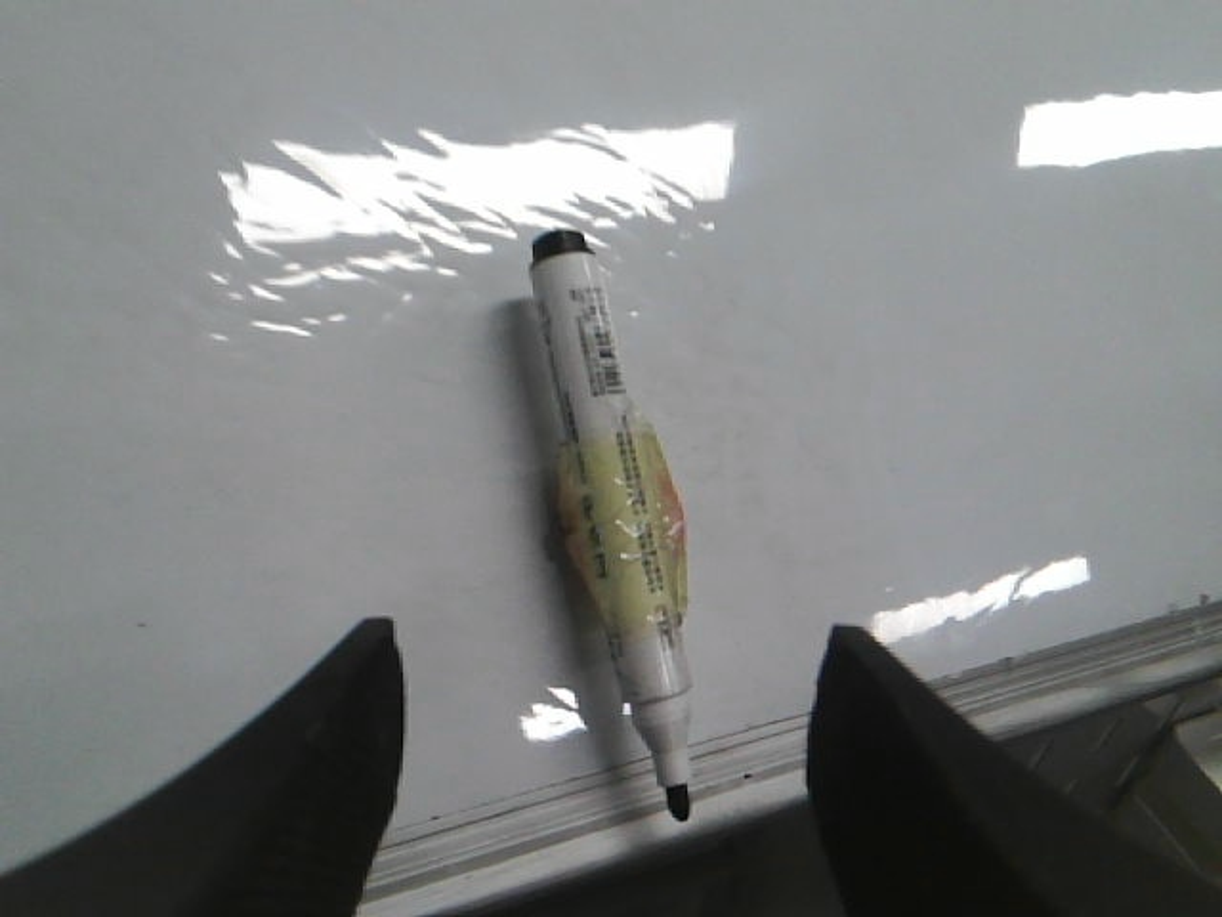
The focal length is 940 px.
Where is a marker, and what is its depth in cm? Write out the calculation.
Pixel: (611, 516)
Endpoints: (549, 231), (689, 789)
Size in the image = √((689 - 549)² + (789 - 231)²) = 575 px
True size ≈ 12.3 cm
Distance from the camera = focal length × true size / size in the image = 940 × 12.3 / 575 = 20.1 cm
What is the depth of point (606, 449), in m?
0.204
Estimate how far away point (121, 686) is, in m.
0.180
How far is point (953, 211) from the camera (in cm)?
26.7
